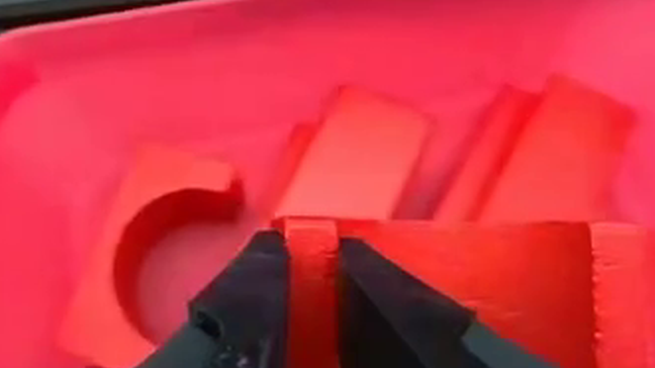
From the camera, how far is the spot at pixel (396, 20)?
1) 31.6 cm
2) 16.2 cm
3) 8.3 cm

2) 16.2 cm

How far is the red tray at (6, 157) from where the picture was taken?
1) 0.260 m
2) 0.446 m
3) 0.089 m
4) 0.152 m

4) 0.152 m

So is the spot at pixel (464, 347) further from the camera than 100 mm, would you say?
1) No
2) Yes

1) No

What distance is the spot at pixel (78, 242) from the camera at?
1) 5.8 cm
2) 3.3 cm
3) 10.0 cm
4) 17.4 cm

4) 17.4 cm

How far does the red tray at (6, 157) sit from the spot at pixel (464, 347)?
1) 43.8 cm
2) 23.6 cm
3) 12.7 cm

3) 12.7 cm

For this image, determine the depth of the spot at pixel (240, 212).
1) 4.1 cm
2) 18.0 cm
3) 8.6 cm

2) 18.0 cm

